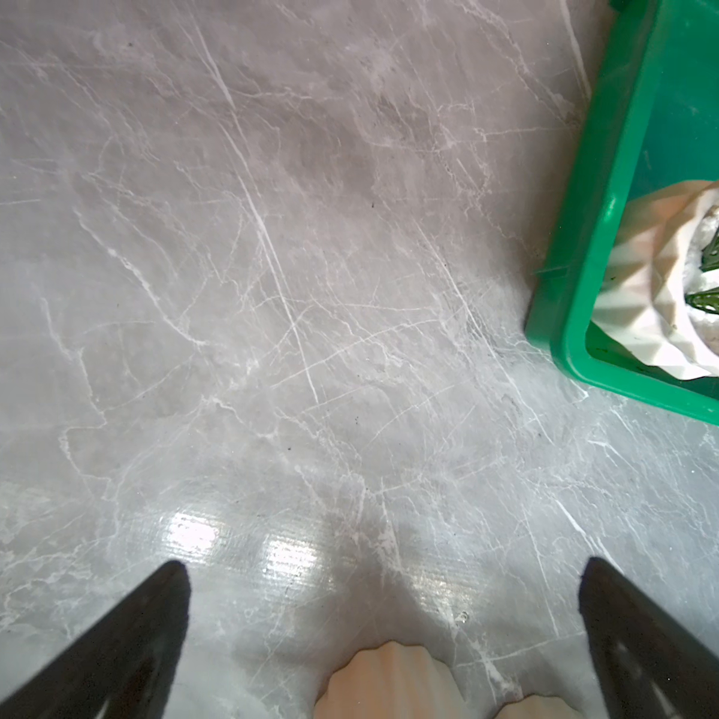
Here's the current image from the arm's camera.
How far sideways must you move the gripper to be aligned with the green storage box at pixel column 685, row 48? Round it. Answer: Right: 18 centimetres.
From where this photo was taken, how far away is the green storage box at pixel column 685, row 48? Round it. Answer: 25 centimetres.
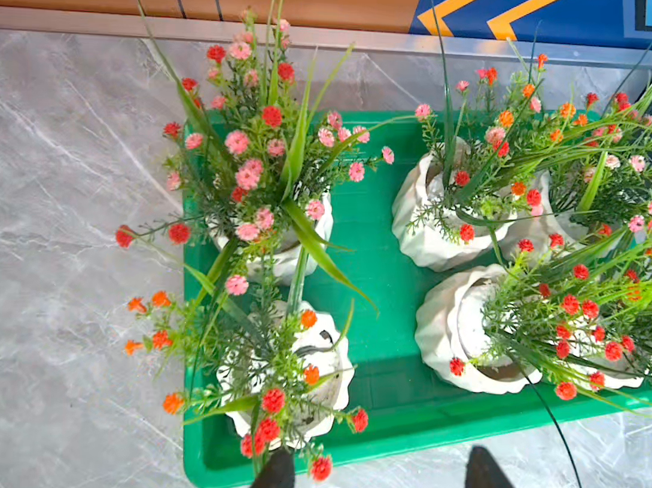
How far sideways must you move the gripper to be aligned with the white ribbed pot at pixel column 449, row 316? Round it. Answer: Right: 5 centimetres.
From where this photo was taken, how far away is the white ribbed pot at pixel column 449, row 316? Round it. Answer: 28 centimetres.
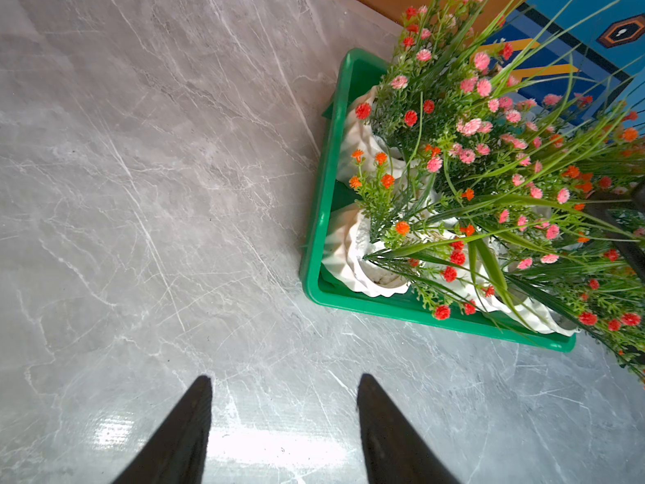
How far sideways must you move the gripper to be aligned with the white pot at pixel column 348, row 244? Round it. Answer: Right: 5 centimetres.
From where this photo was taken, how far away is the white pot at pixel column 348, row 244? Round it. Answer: 24 centimetres.
